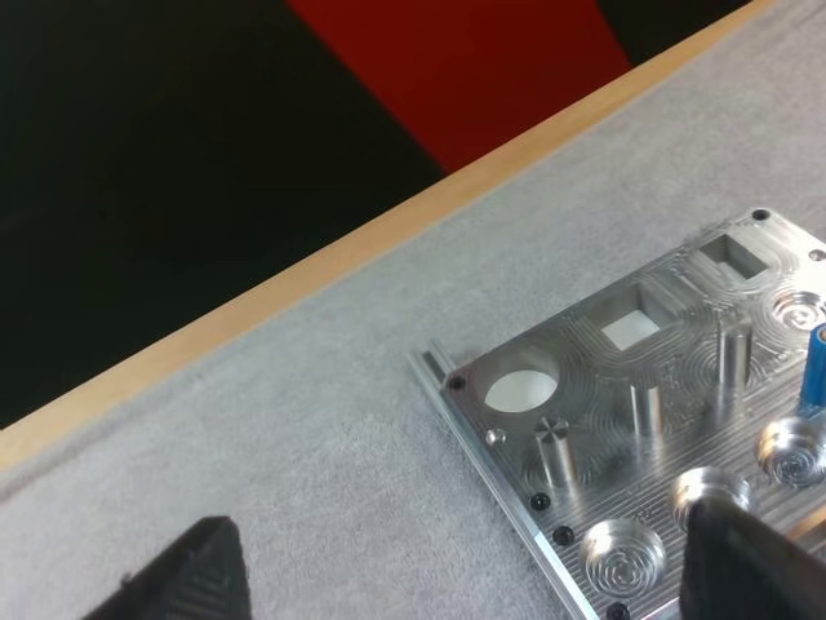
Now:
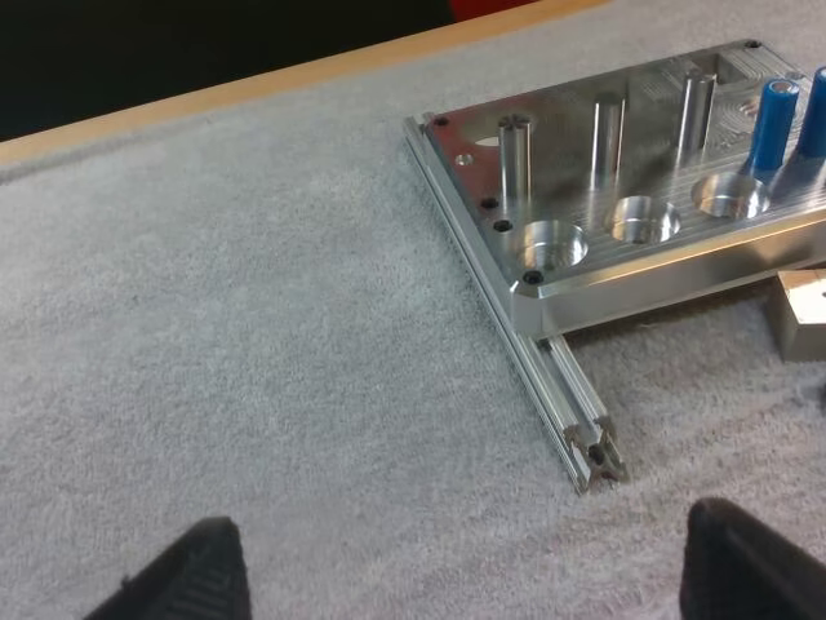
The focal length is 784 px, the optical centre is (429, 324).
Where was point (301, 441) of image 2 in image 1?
out of view
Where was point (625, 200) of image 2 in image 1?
[686, 476]
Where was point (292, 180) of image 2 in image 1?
[306, 443]
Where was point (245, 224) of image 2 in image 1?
[271, 515]
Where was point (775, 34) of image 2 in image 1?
[761, 148]
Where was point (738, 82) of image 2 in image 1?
[759, 273]
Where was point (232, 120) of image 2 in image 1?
[224, 369]
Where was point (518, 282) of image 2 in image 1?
[603, 615]
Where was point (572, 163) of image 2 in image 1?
[612, 425]
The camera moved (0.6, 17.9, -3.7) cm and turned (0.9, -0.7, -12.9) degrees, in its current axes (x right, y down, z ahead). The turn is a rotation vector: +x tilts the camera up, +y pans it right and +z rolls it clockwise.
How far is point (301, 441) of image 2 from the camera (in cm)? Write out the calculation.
Match in image 1: out of view, so can't triangulate
Depth by eye ≈ 41.4 cm
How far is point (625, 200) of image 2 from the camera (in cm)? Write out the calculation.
Match in image 1: (686, 476)
Lens distortion: small
Without the rotation = (686, 476) rotated by (-0.9, 0.7, 12.9) degrees = (655, 544)
Parallax in y = 544 − 200 = 344 px
Pixels from centre = 544 − 324 = 220 px
Depth = (focal length × move down − pixels from centre × move ahead) / parallax = (784 × 17.9 − 220 × (-3.7)) / 344 = (14033.6 − (-814)) / 344 = 14847.6 / 344 = 43.2 cm
